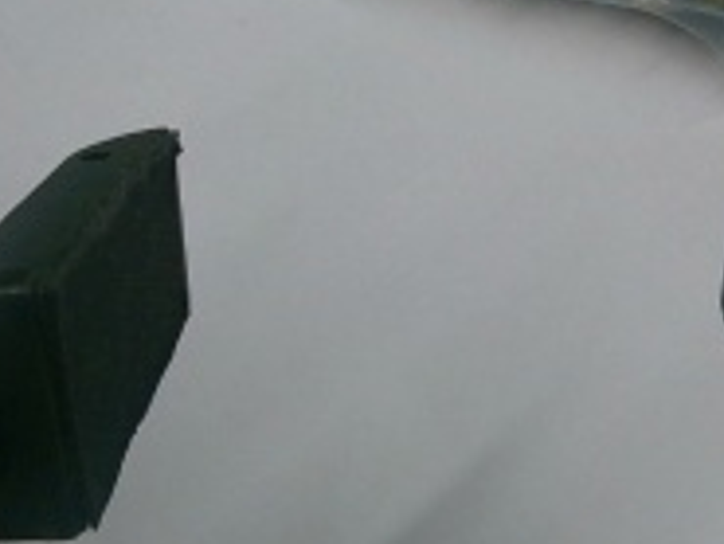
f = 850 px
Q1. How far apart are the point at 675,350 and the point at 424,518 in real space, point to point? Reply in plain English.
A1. Around 6.8 cm, point to point.

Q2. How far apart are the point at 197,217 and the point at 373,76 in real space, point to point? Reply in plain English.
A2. Around 6.4 cm, point to point.

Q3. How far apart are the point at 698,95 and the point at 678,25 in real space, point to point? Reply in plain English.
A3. Around 2.1 cm, point to point.

